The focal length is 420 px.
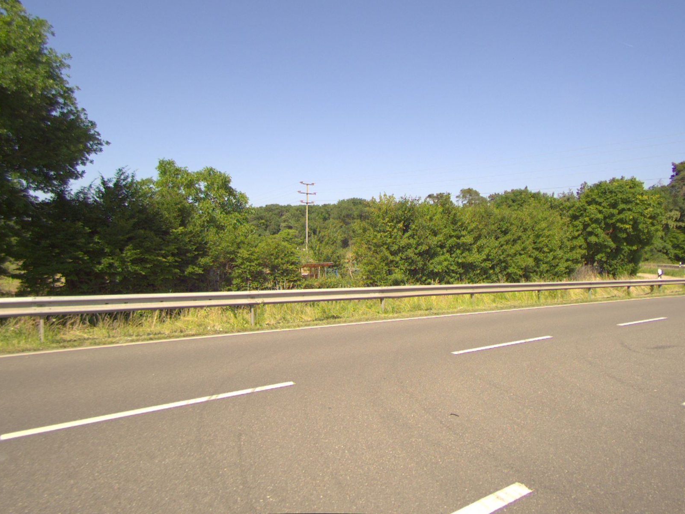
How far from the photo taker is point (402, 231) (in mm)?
25892

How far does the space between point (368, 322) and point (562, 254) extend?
30626 millimetres

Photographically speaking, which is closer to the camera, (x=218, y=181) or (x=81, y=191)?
(x=81, y=191)

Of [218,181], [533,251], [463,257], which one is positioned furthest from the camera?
[533,251]

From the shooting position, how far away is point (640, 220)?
3896 centimetres

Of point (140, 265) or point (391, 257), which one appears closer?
point (140, 265)

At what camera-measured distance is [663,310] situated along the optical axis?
13428 mm

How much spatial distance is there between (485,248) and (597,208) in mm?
18241

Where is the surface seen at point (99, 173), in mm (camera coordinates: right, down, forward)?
(-9831, -3250, 16560)

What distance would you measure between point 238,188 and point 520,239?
21081 mm

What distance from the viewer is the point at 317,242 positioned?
37.2m

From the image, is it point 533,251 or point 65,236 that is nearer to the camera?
point 65,236

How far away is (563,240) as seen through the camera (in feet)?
114

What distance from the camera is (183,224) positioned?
18381mm

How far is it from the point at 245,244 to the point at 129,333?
12163 mm

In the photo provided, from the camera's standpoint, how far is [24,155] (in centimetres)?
1322

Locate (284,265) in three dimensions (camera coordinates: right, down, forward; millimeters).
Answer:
(-2937, 413, 21305)

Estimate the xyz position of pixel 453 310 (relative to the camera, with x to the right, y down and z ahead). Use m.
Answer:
(3.18, 1.48, 12.30)

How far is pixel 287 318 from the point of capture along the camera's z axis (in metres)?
10.5

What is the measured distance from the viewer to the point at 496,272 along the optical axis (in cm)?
3043

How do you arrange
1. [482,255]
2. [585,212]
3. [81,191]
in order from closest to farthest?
[81,191] < [482,255] < [585,212]

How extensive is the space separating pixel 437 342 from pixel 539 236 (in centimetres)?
2814

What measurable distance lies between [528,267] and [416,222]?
1289cm
